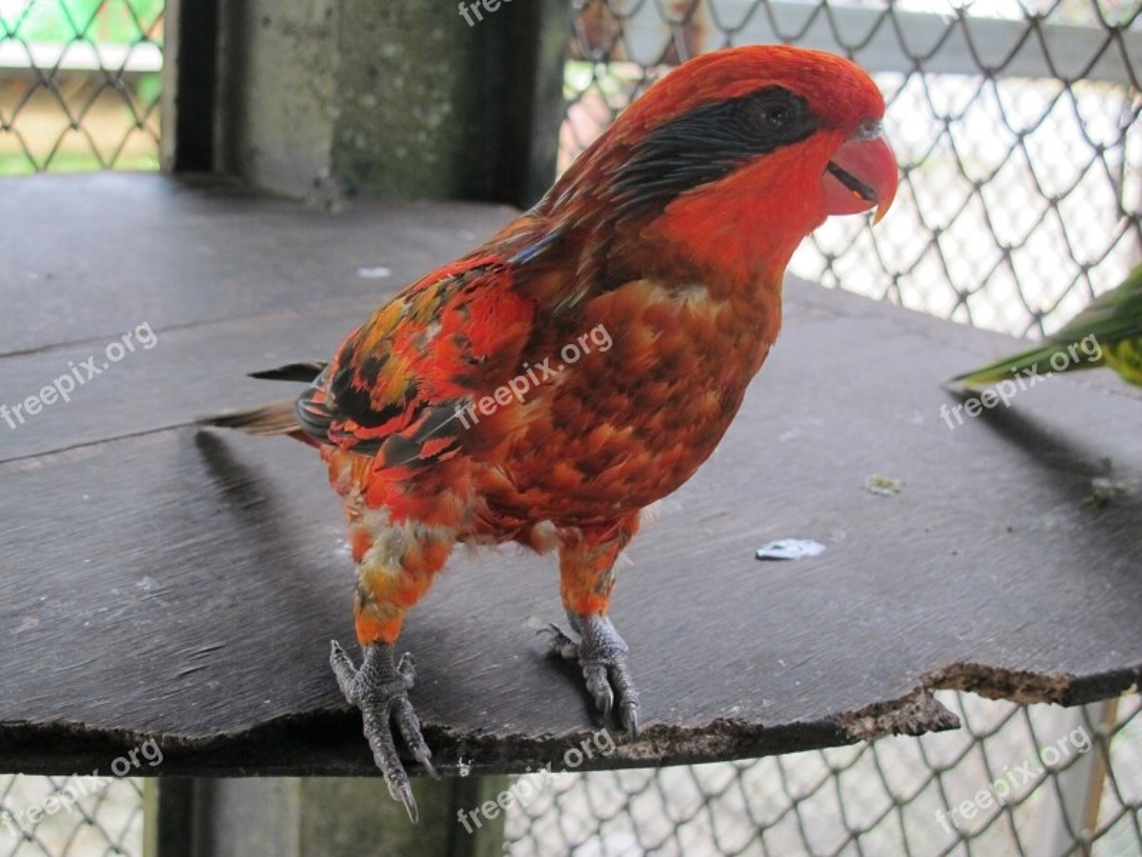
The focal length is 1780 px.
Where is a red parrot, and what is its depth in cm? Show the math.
Pixel: (578, 354)
Edges: (333, 669), (835, 57)
Size in pixels = √((835 - 333)² + (669 - 57)²) = 792 px
Real size ≈ 17.5 cm
Depth = focal length · real size / size in pixels = 1780 · 17.5 / 792 = 39.3 cm
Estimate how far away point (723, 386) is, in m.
0.397
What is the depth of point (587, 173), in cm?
39.4
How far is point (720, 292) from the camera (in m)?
0.386
